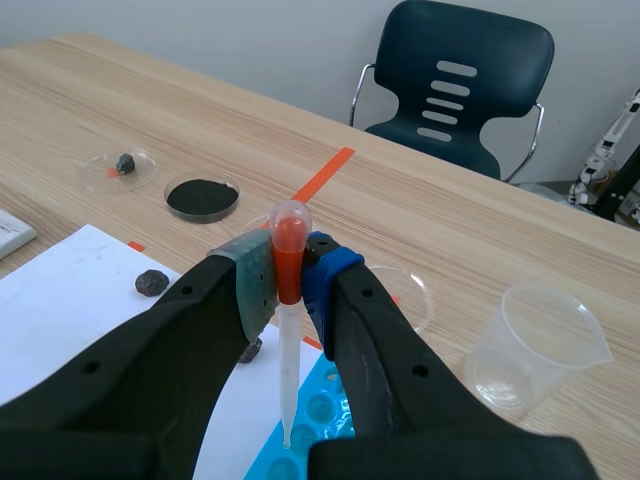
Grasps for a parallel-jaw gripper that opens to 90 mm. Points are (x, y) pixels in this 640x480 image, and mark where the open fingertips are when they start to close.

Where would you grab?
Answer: [[107, 176], [145, 162]]

